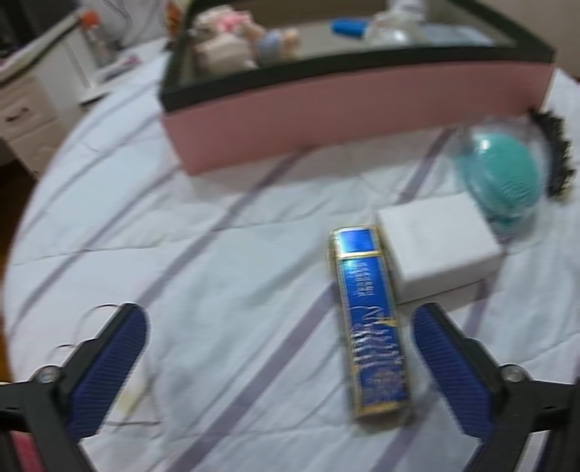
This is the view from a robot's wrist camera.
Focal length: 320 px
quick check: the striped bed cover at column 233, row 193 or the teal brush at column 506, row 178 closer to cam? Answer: The nearer one is the teal brush.
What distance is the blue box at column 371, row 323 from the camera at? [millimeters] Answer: Around 114mm.
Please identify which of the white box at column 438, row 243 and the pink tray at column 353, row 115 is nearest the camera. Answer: The white box, by the look of it.
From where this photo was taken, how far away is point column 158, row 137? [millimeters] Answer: Looks like 214mm.
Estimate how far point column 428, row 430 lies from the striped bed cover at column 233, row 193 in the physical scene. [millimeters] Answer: Around 149mm.
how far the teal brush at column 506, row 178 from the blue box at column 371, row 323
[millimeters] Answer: I'd say 100mm.
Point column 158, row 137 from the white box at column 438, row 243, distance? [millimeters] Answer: Straight line: 198mm.
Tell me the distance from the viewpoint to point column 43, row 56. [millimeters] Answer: That's 680mm.
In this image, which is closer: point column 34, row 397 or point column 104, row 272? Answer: Point column 34, row 397, by the look of it.
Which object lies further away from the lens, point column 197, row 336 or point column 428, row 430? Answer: It would be point column 197, row 336.
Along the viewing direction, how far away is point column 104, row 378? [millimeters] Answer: 74mm from the camera.
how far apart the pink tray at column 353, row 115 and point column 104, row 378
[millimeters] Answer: It's about 174mm.
